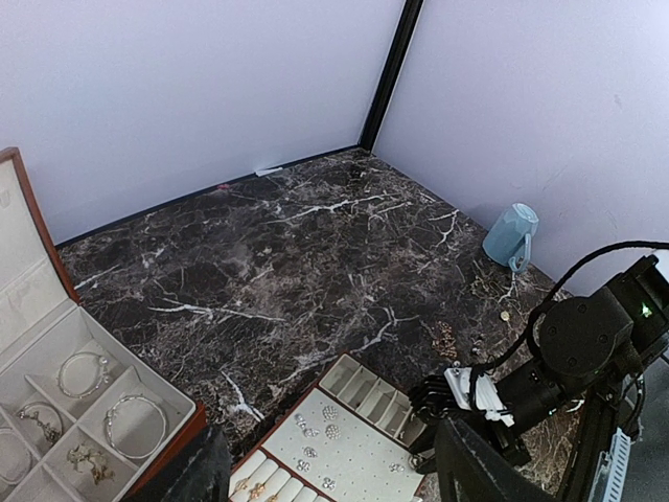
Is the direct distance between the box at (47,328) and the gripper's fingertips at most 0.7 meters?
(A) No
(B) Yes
B
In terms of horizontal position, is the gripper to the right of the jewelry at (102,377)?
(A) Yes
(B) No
A
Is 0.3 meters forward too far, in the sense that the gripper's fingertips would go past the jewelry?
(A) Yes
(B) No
A
